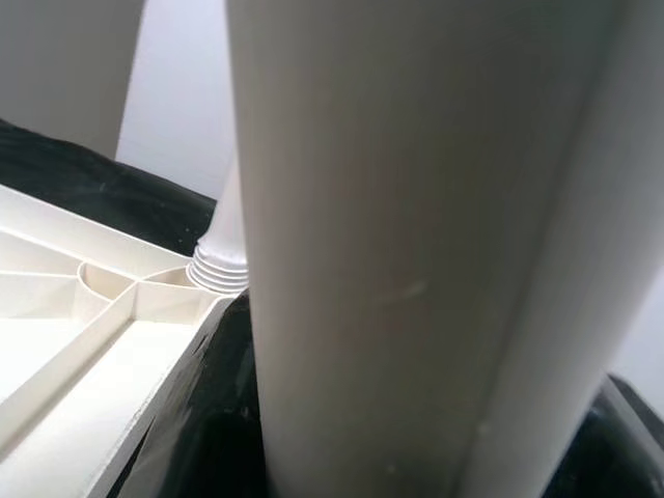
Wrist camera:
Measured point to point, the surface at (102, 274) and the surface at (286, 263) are 33.9 cm apart.
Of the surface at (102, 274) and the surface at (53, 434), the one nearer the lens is the surface at (53, 434).
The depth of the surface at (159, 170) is 58.5 cm.
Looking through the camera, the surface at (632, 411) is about 6.3 cm away.
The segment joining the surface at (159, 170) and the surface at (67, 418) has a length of 40.7 cm.
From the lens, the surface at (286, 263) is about 5.3 cm away.
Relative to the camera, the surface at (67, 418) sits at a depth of 24.4 cm.
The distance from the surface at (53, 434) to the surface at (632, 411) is 27.4 cm.
